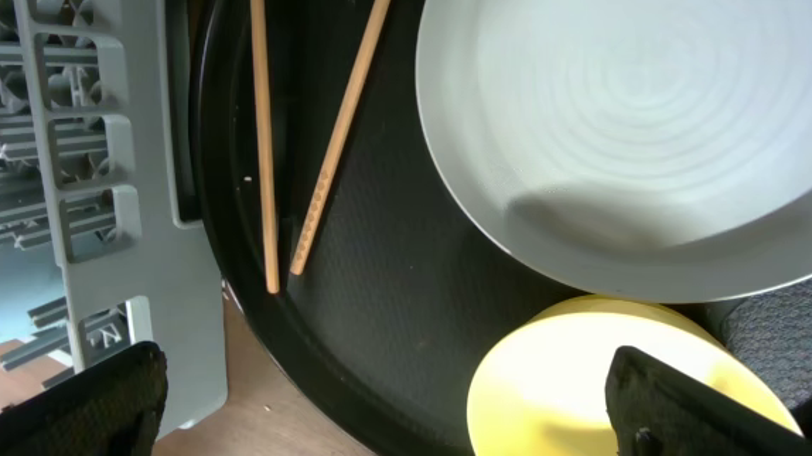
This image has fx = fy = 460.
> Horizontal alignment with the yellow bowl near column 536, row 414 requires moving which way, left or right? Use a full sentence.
To line up with the yellow bowl near column 536, row 414, the gripper must shift right.
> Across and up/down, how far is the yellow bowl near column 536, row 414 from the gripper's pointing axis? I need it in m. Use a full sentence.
It's 0.077 m to the right and 0.125 m down in the gripper's frame.
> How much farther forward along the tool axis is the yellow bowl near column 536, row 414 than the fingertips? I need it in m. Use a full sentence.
Ignoring sideways offset, the yellow bowl near column 536, row 414 is ahead of the fingertips along the tool axis by 0.095 m.
